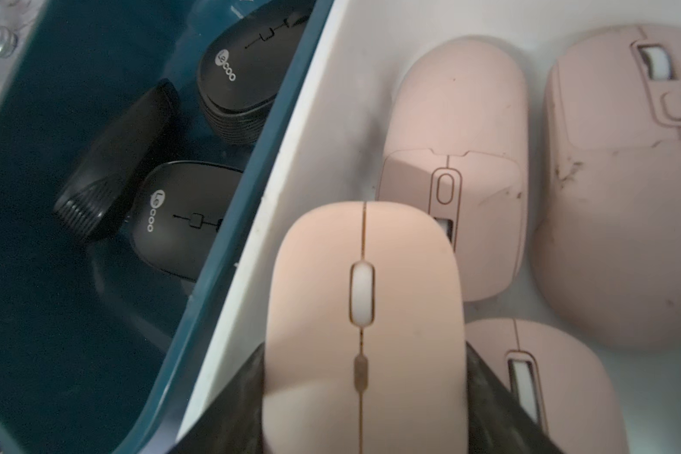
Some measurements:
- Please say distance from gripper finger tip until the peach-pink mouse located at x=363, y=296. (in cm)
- 3 cm.
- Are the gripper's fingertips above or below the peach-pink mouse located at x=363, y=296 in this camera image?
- Below.
